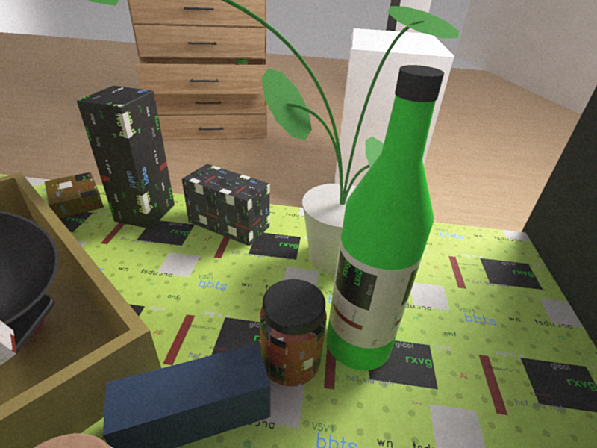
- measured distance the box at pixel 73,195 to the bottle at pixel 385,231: 21.0 inches
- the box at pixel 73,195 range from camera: 23.4 inches
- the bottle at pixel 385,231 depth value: 11.3 inches
